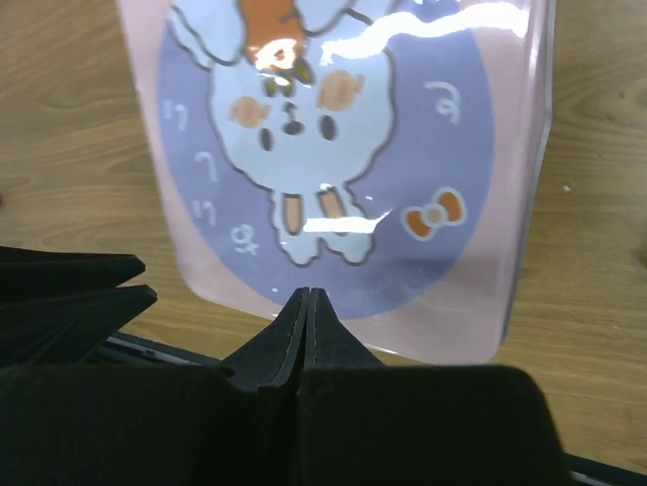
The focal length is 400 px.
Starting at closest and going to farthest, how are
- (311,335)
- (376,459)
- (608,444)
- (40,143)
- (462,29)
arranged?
(376,459) → (311,335) → (462,29) → (608,444) → (40,143)

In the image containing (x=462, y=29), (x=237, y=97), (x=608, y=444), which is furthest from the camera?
(x=608, y=444)

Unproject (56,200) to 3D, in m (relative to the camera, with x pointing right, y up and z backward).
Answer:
(-0.281, 0.046, -0.409)

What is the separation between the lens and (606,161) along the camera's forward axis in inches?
6.41

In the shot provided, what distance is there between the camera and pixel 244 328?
1.079 feet

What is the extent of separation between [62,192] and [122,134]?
0.453 ft

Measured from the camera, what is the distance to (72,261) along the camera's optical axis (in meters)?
0.180

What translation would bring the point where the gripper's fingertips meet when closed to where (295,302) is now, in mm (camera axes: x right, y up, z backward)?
(-4, 2, 24)

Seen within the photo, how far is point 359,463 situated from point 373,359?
0.173ft

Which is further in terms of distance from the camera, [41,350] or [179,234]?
[179,234]

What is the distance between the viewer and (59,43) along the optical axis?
0.310m

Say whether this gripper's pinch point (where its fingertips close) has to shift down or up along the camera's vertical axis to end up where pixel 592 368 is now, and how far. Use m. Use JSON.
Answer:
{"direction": "down", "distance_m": 0.042}

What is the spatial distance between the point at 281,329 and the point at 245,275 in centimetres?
11.2

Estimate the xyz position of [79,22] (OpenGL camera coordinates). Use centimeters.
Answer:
(-18.3, 16.4, -29.0)

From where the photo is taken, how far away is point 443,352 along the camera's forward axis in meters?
0.168

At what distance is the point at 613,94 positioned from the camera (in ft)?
0.504

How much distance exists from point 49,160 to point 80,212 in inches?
2.27

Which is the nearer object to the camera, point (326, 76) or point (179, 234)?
point (326, 76)

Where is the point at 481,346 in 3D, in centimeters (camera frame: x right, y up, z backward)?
(6.3, -4.1, -16.0)

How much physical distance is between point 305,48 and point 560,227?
0.137 metres

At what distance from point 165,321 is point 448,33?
0.360m

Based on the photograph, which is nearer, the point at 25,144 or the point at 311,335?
the point at 311,335

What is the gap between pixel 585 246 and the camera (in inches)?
7.03

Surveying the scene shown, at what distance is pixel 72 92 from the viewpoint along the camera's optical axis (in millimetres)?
326

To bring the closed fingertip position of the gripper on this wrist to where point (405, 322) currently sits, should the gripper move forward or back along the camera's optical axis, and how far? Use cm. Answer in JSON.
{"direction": "forward", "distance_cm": 2.2}

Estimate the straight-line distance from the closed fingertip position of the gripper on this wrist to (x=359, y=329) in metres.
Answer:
0.046

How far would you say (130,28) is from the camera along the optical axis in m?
0.177
